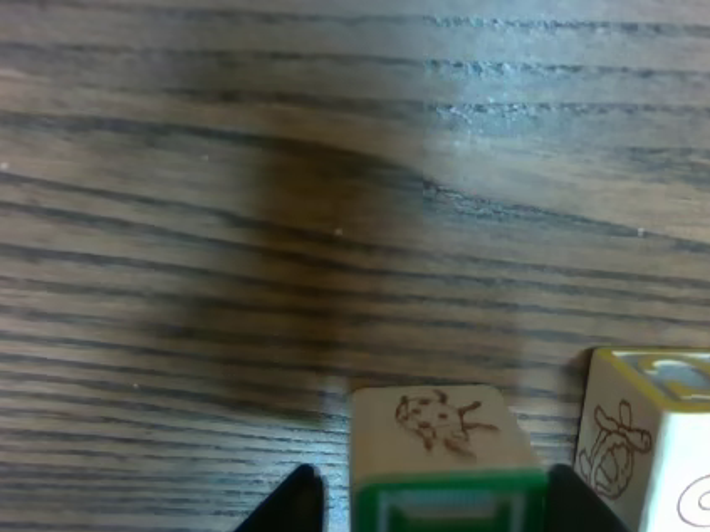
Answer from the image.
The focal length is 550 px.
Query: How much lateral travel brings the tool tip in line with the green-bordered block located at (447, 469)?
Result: 0.4 cm to the right.
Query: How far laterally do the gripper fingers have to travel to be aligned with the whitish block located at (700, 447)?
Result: 4.4 cm to the right.
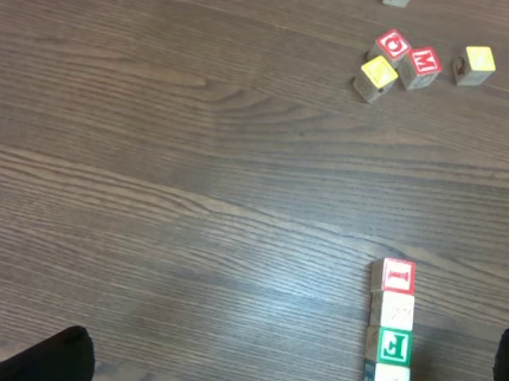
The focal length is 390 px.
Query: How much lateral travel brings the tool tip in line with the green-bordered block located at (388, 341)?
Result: 8.6 cm to the right.
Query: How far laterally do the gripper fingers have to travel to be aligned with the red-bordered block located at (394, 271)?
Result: 9.5 cm to the right.
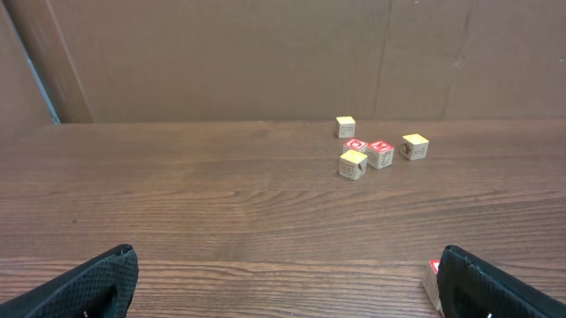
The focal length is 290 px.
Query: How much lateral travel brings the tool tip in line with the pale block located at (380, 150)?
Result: 14.5 cm to the right.
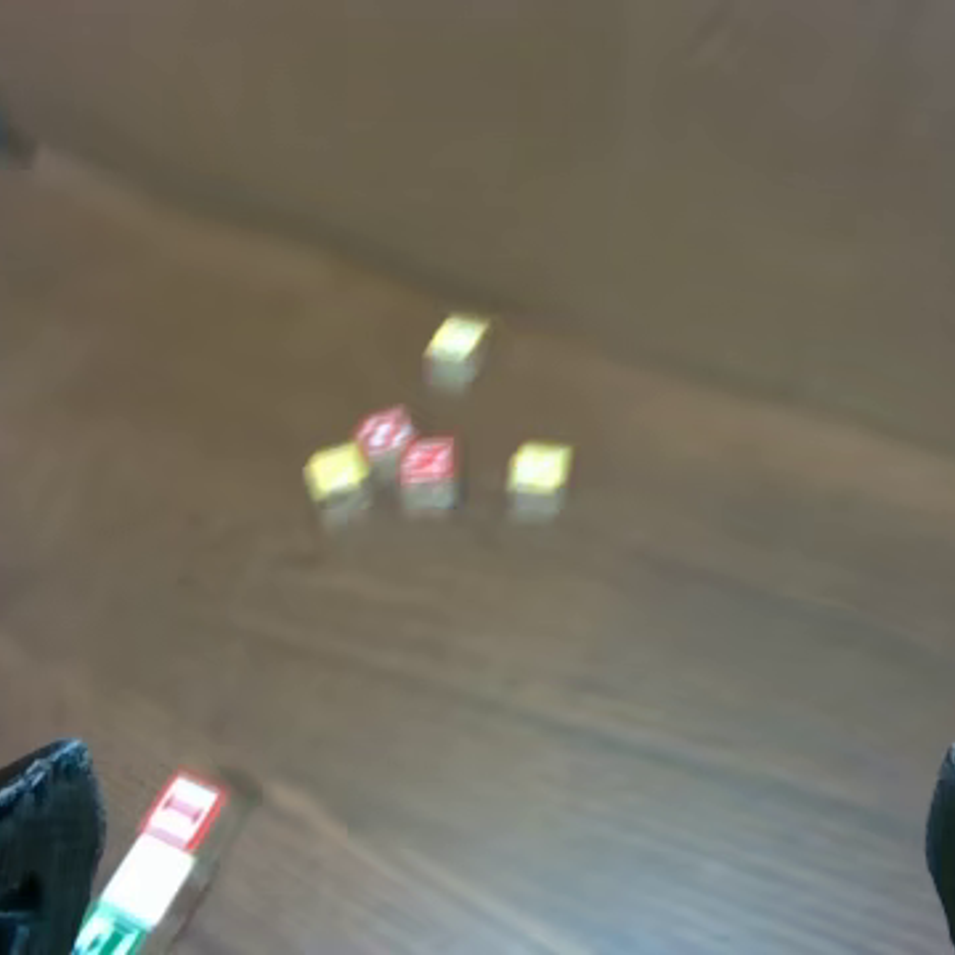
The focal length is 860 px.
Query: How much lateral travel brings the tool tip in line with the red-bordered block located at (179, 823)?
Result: 15.4 cm to the left.
